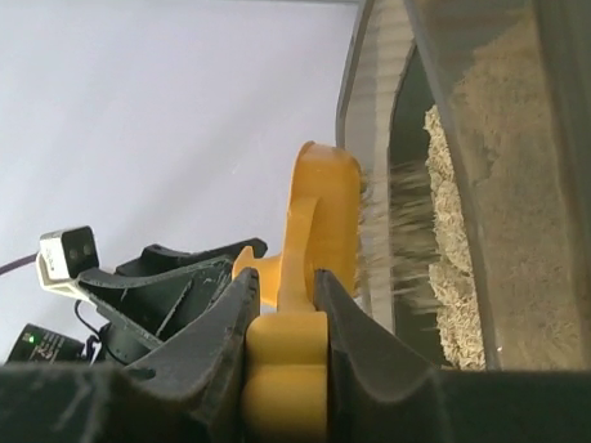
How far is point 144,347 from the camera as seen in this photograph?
0.398 m

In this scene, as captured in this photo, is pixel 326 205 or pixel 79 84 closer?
pixel 326 205

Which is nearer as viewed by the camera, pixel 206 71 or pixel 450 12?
pixel 450 12

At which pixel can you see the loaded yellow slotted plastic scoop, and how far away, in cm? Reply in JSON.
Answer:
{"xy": [317, 209], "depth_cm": 20.8}

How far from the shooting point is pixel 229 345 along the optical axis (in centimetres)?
8.9

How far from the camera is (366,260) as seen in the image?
0.388 meters

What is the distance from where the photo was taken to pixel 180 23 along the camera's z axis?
907mm

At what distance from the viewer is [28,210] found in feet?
2.856

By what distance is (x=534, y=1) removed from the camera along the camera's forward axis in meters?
0.180

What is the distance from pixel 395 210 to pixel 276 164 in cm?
51.9

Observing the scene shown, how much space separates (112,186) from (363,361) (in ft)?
2.864

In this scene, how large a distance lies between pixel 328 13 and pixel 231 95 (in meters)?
0.240

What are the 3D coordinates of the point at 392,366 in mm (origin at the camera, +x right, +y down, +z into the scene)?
(15, 22, 77)

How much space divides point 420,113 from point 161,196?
592 mm

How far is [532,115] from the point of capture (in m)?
0.168

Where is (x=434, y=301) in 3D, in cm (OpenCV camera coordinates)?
(10.6, 6.2, 38.3)

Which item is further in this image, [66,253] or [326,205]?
[66,253]

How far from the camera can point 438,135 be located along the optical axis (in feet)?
1.278
